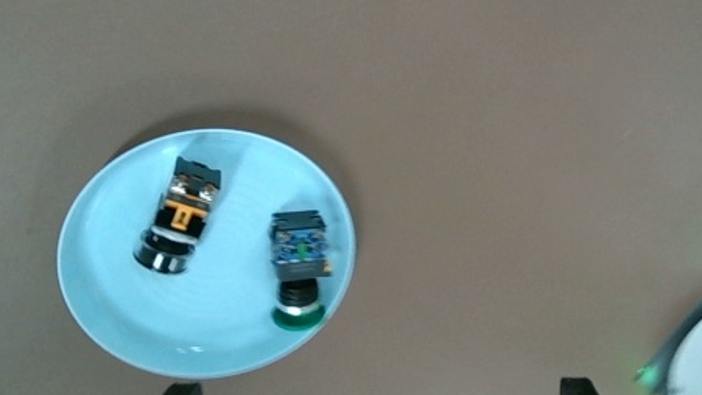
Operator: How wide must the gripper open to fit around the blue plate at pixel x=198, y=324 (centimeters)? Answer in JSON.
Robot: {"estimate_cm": 18.7}
